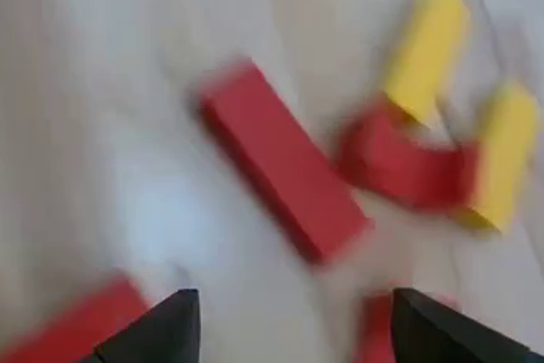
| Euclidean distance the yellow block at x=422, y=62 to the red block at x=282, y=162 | 9.1cm. |
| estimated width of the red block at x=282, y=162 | 3.1cm. |
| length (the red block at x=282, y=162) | 8.6cm. |
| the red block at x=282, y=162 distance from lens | 20.7cm. |
